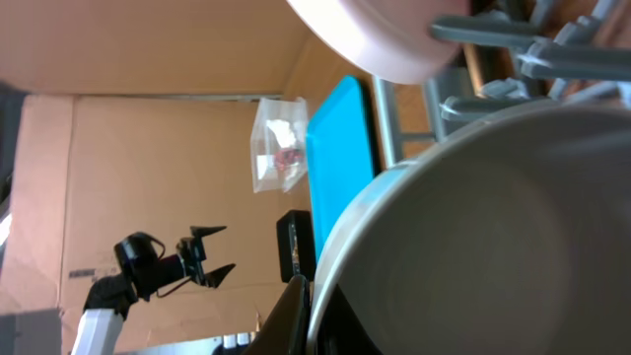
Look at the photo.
From this vantage point, how far off is the surface at (x=254, y=59)? Answer in a sentence. -> Looking through the camera, the surface at (x=254, y=59) is about 0.855 m away.
Pick the farther one: the surface at (x=438, y=205) or the surface at (x=258, y=136). Answer in a sentence. -> Of the two, the surface at (x=438, y=205) and the surface at (x=258, y=136), the farther is the surface at (x=258, y=136).
What is the depth value of the surface at (x=88, y=102)? Answer in a sentence. -> The camera is separated from the surface at (x=88, y=102) by 1.027 m.
